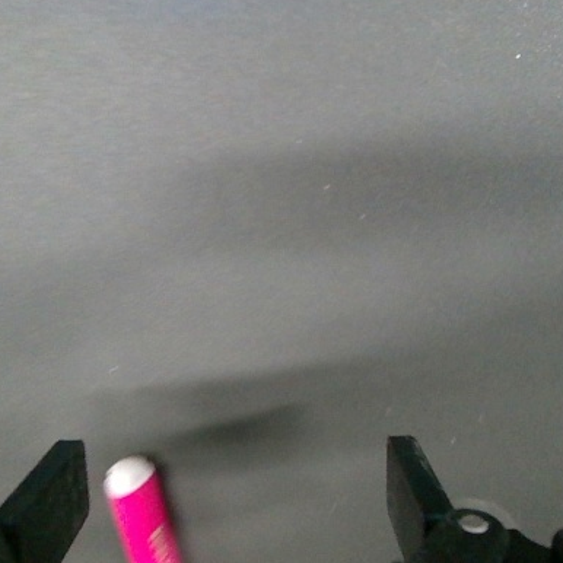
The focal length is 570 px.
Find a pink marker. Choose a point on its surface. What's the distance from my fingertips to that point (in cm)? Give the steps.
Where the fingertips would meet: at (238, 479), depth ≈ 16.4 cm
Pink marker: at (131, 482), depth ≈ 19.1 cm
Ahead = object depth - fingertip depth = 19.1 - 16.4 = 2.7 cm
Right of the fingertips ≈ -3.8 cm
Down from the fingertips ≈ 1.1 cm
Distance = √(ahead² + right² + down²) = √(2.7² + (-3.8)² + 1.1²) = 4.8 cm
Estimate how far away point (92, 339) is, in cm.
18.7
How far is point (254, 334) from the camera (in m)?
0.189
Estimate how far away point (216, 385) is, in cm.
19.3
